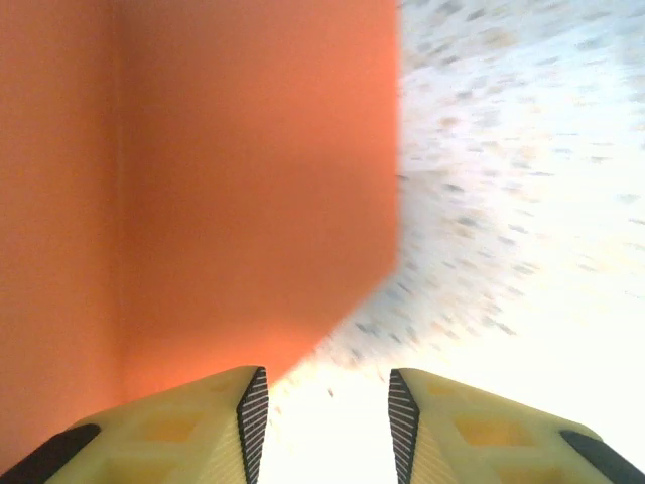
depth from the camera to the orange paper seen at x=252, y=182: 0.128 m
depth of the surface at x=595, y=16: 0.105 m
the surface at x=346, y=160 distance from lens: 0.122 m
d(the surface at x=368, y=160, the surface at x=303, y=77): 0.033 m
